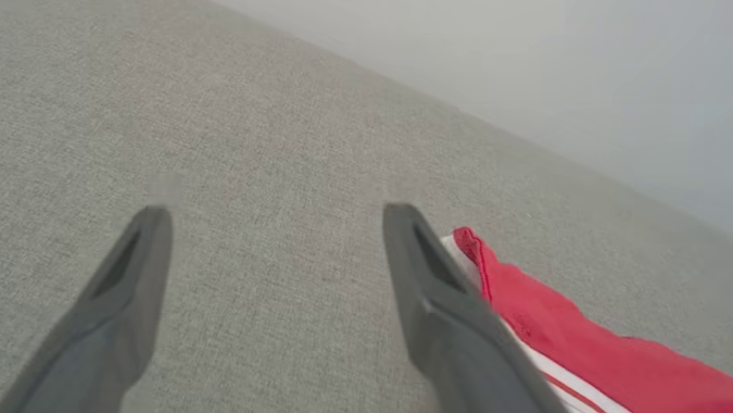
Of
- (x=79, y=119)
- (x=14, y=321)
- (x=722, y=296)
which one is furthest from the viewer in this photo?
(x=722, y=296)

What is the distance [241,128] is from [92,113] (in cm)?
9.1

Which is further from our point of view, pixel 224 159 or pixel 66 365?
pixel 224 159

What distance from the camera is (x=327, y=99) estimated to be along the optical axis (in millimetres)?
388

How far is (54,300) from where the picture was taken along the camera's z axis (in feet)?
0.72

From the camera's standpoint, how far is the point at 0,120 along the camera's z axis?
0.27m

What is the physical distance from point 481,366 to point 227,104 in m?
0.30

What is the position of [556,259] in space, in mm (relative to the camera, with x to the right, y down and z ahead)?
(115, 31, 356)

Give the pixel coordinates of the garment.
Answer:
[677, 410]

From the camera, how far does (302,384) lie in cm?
24.4

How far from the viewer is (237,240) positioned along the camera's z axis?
274mm

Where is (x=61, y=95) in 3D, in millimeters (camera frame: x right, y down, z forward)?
(-185, -66, 295)

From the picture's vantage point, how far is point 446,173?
376 mm

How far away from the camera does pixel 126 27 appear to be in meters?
0.37

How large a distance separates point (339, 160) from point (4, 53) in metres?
0.23

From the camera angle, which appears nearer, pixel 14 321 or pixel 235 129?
pixel 14 321

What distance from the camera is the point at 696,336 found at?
35.8cm

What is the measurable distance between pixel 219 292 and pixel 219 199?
0.06m
